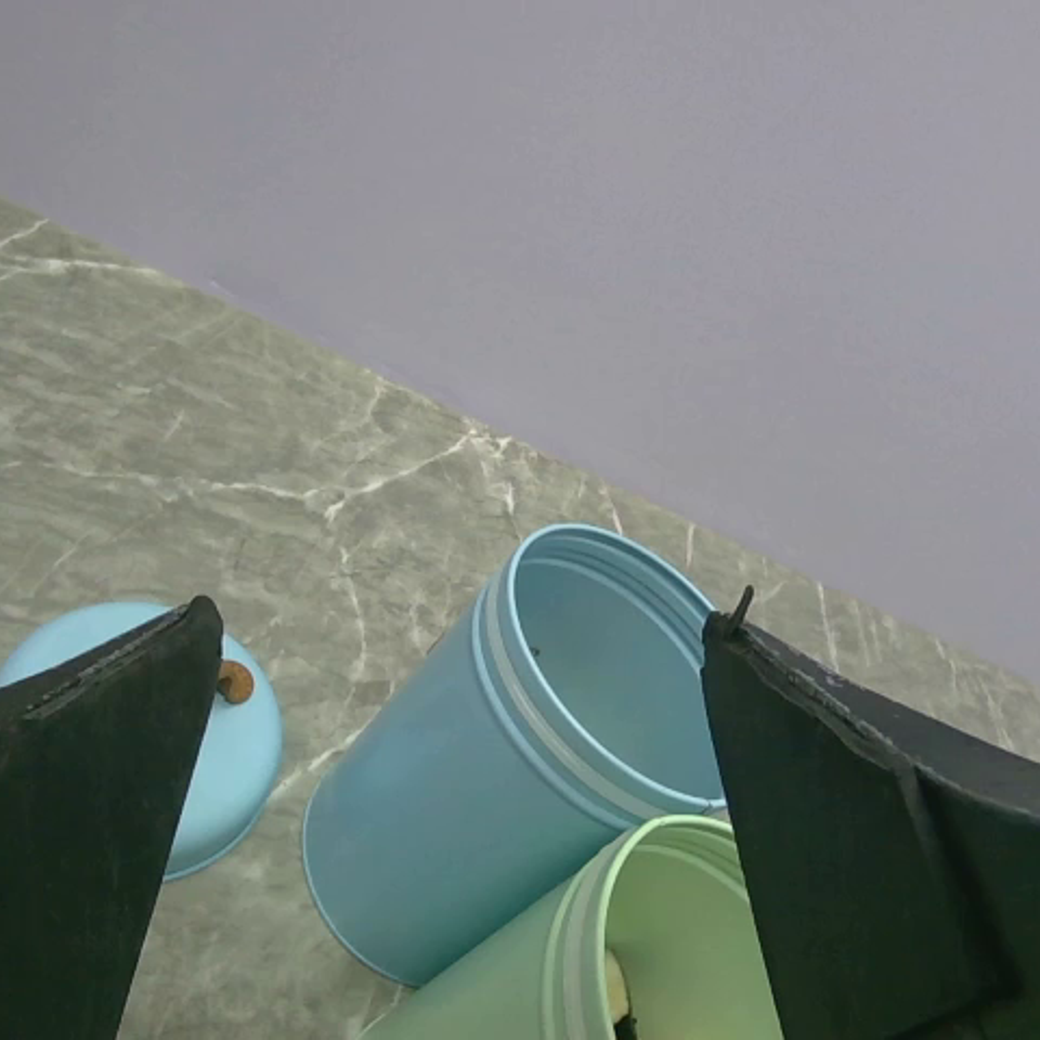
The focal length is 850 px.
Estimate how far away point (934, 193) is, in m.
0.53
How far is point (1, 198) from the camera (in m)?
0.50
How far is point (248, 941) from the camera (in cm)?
29.9
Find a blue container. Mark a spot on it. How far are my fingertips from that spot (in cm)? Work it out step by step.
Where the fingertips would meet: at (456, 626), depth ≈ 14.9 cm
Blue container: at (549, 731), depth ≈ 23.9 cm
Forward = object depth − fingertip depth = 23.9 − 14.9 = 9.0 cm
Right of the fingertips ≈ 2.2 cm
Down from the fingertips ≈ 4.0 cm
Total distance = √(forward² + right² + down²) = √(9.0² + 2.2² + 4.0²) = 10.1 cm
